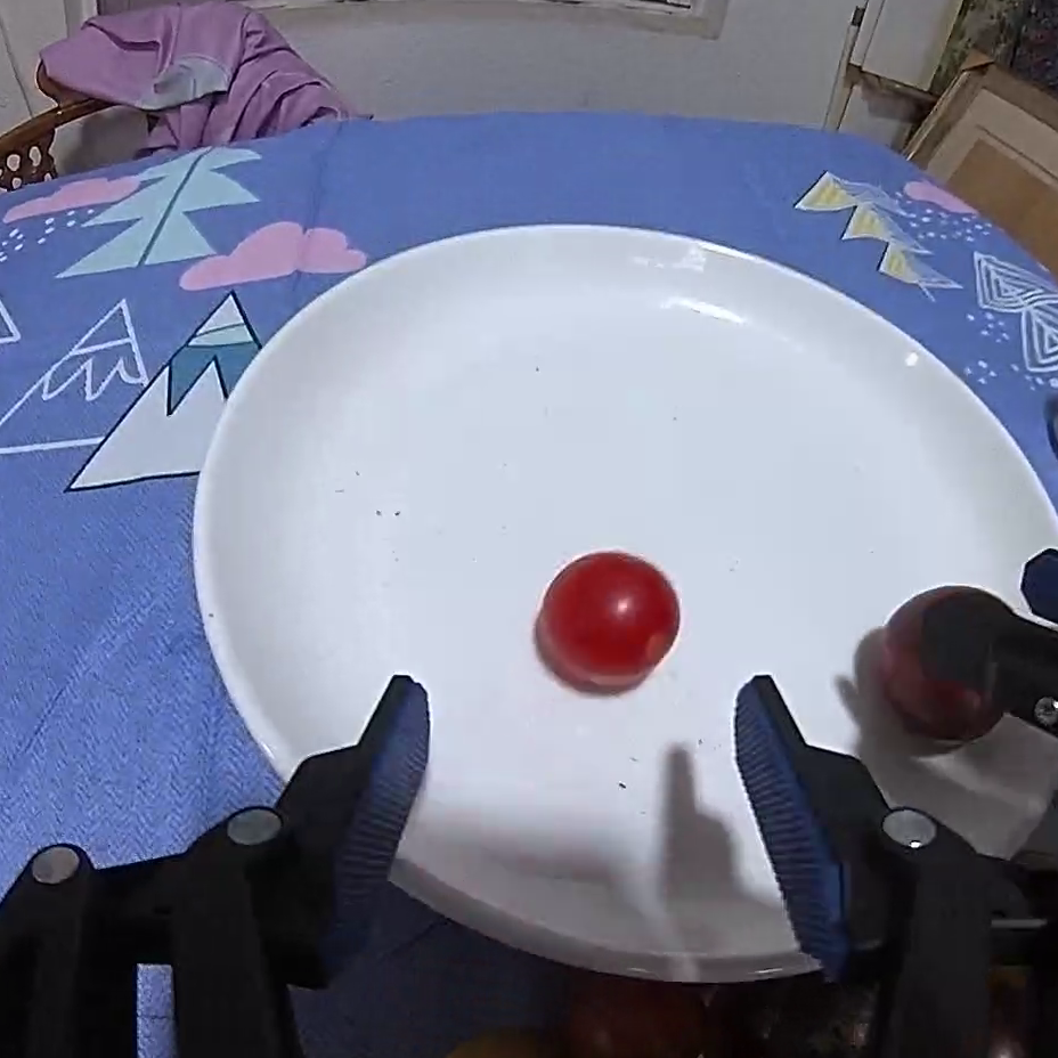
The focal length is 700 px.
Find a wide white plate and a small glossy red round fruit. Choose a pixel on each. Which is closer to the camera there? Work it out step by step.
Wide white plate: at (478, 408), depth ≈ 22.7 cm
Small glossy red round fruit: at (609, 619), depth ≈ 15.0 cm
Comparison: 15.0 < 22.7
Closer to the camera: small glossy red round fruit
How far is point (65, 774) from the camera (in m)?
0.135
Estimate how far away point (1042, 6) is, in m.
0.926
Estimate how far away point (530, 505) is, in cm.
20.5
